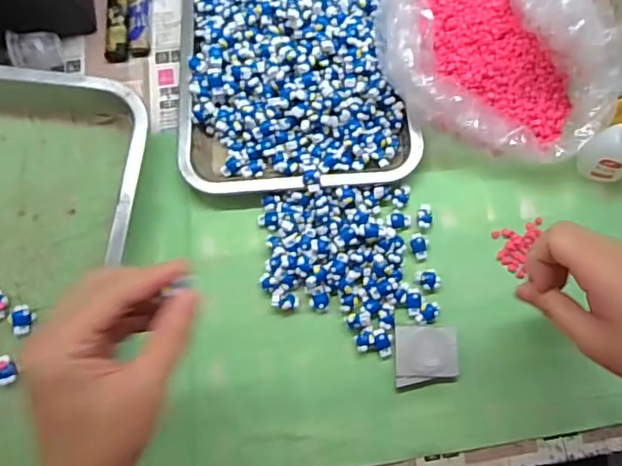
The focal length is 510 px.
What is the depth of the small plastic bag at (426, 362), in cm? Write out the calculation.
Endpoints: (407, 325), (407, 389)
Real size: about 5.0 cm
Size in pixels = 389 - 325 = 64 px
Distance from the camera = focal length * real size / size in pixels = 510 * 5.0 / 64 = 39.8 cm
